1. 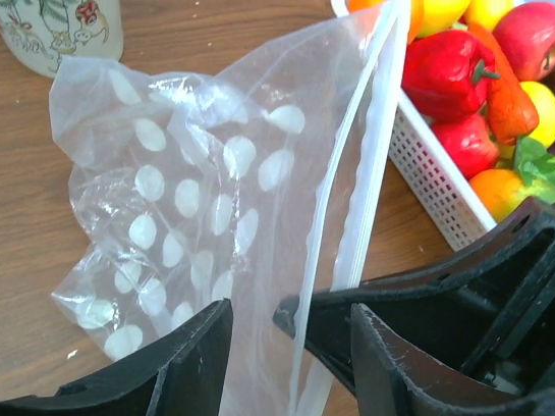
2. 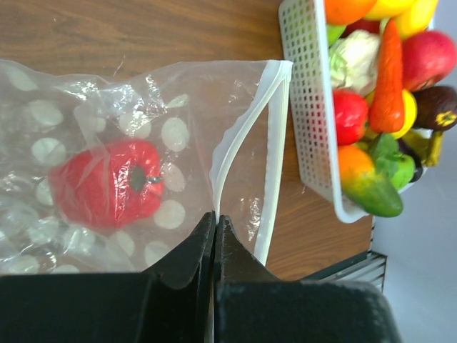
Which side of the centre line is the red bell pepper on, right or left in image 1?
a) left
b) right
b
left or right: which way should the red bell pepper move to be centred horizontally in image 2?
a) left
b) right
b
